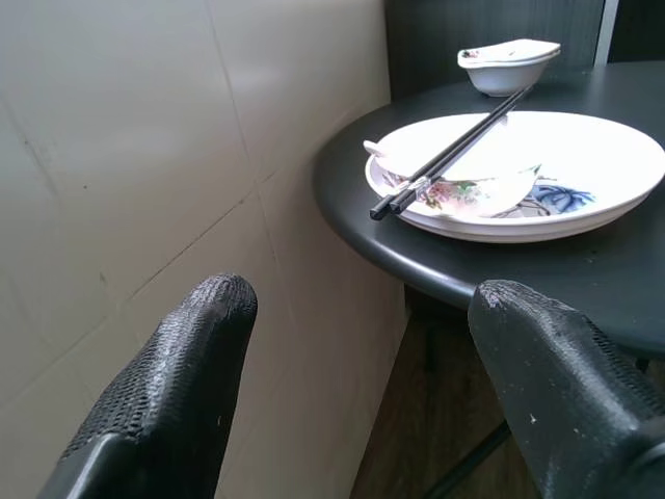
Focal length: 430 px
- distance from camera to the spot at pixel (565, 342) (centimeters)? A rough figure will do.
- 7 cm
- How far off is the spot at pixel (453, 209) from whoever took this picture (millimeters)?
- 297 mm
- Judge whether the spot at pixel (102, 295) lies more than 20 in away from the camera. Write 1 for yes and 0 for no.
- 0
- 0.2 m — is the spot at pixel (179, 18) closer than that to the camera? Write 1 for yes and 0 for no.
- 0
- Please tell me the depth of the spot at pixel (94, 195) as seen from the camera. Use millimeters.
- 280 mm
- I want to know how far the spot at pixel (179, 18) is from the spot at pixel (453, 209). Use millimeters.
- 264 mm
